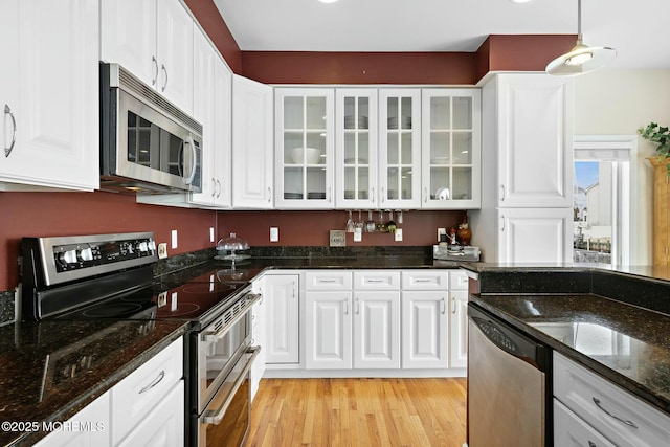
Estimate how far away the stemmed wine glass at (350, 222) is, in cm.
344.3
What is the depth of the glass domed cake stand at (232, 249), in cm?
310.9
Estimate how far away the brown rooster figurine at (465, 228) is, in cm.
335.2
